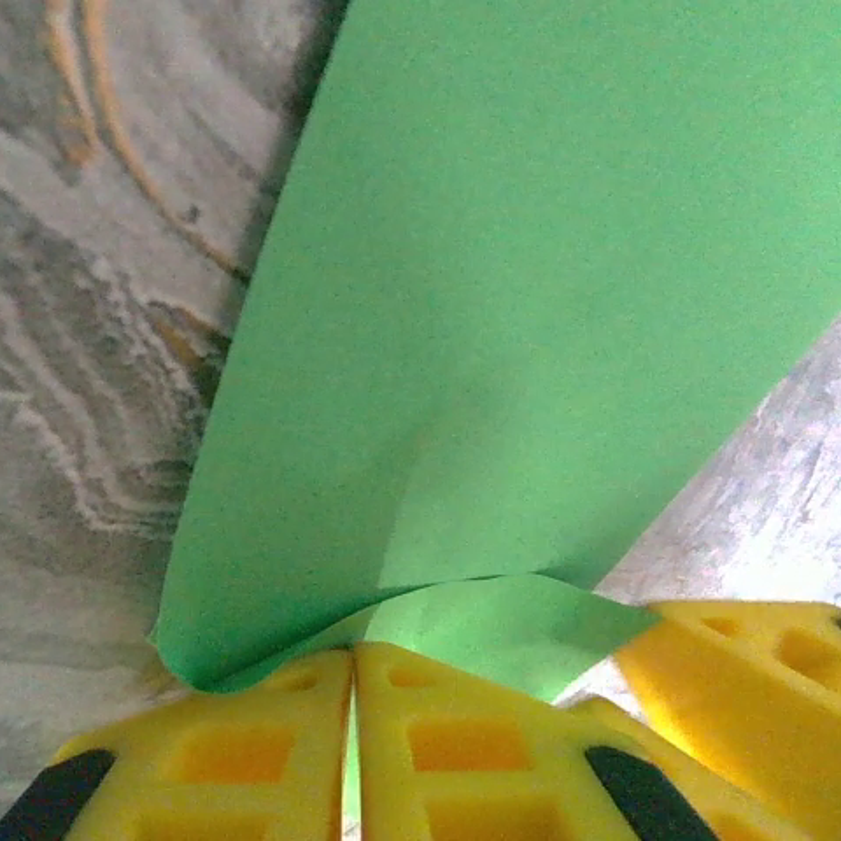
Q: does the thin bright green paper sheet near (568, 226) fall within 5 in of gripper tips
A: Yes
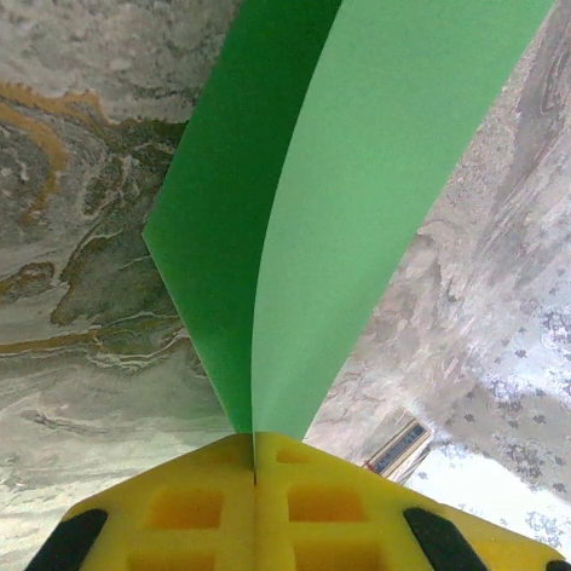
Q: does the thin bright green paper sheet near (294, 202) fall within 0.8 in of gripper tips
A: No
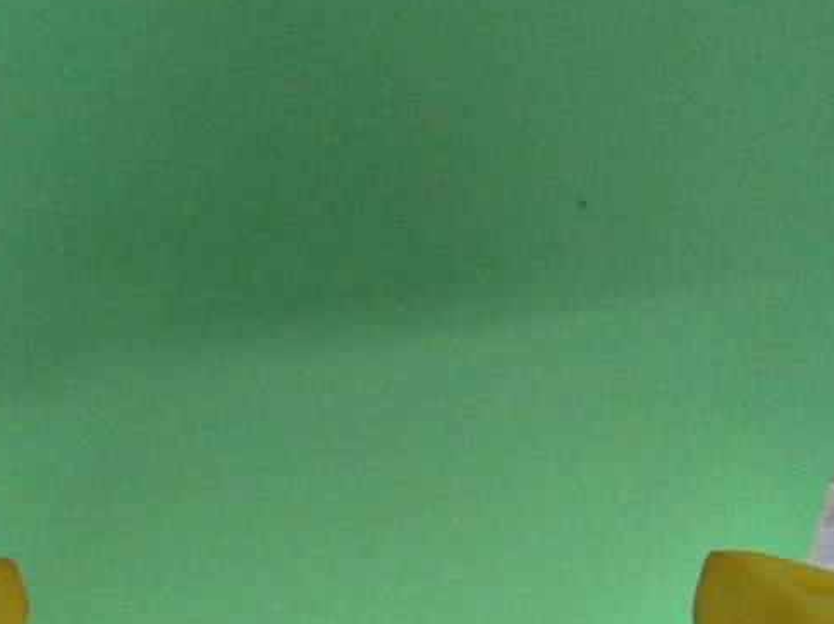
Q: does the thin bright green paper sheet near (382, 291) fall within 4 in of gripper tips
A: Yes
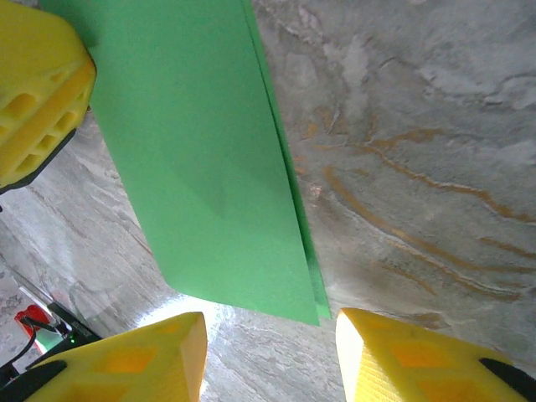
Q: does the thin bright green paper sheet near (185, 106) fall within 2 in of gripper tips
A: No
